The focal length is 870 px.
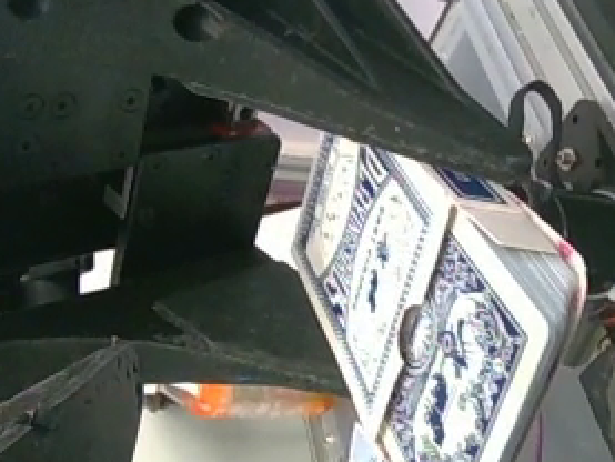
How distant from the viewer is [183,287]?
0.242 meters

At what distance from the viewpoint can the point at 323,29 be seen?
0.675 ft

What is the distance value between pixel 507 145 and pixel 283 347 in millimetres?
81

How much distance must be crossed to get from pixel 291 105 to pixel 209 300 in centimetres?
7.2

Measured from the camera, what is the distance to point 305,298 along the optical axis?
0.251 metres

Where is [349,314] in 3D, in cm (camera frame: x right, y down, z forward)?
(1.1, 2.1, 22.3)

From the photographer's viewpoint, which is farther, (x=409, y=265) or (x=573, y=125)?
(x=573, y=125)

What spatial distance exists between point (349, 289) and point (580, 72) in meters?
0.403

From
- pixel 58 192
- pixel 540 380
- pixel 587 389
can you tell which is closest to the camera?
pixel 540 380

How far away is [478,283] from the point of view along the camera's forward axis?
6.64 inches

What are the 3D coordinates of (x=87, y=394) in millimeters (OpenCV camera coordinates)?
(-31, 23, 125)

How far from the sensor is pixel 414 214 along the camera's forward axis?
19.1 centimetres

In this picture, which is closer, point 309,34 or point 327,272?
point 309,34

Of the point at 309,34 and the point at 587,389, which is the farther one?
the point at 587,389

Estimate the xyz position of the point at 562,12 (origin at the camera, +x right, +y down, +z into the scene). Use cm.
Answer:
(17.7, -15.1, 59.3)

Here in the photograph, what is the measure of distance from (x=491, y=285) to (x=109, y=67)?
0.325 feet

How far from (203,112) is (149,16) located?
60 millimetres

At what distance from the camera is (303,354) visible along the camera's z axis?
0.230 m

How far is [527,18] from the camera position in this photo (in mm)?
634

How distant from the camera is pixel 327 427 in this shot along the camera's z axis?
94.0 centimetres

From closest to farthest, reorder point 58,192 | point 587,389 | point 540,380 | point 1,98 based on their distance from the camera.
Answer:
point 540,380 → point 1,98 → point 58,192 → point 587,389

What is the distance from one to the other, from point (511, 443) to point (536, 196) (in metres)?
0.326

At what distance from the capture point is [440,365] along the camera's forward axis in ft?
0.596
